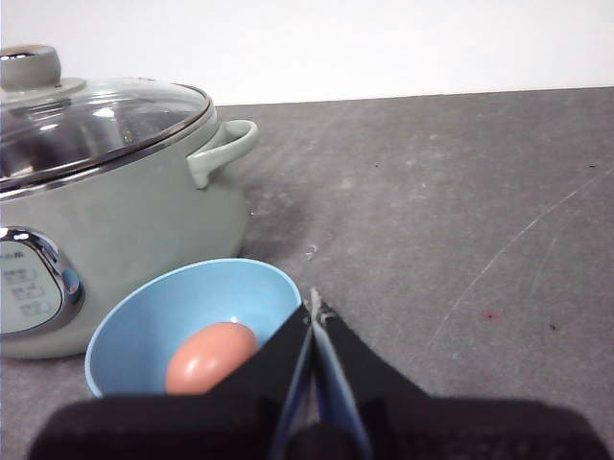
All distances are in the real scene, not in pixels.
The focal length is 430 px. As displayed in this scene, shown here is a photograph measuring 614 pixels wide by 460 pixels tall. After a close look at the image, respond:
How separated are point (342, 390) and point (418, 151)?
0.487 metres

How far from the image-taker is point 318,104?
0.780 m

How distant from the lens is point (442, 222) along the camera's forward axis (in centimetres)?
39.6

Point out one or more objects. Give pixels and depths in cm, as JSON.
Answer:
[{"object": "plate", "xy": [145, 321], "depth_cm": 27.9}, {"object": "brown egg", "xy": [213, 357], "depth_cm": 24.9}]

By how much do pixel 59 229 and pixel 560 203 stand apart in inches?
15.61

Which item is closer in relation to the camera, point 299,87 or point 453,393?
point 453,393

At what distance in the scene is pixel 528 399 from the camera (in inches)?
9.39

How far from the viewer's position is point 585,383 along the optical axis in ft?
0.788

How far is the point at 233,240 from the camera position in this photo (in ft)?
1.141

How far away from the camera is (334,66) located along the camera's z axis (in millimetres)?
760

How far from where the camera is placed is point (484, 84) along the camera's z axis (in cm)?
69.6

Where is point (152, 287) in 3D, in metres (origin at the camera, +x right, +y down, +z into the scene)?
(-0.106, 0.039, 0.283)

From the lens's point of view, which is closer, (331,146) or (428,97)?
(331,146)

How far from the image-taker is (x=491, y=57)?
67.2cm

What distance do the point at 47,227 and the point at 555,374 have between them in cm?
30.1

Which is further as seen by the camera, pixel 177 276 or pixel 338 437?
pixel 177 276

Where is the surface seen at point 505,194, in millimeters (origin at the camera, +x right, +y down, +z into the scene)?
(184, -34, 421)

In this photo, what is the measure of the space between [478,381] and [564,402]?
44mm
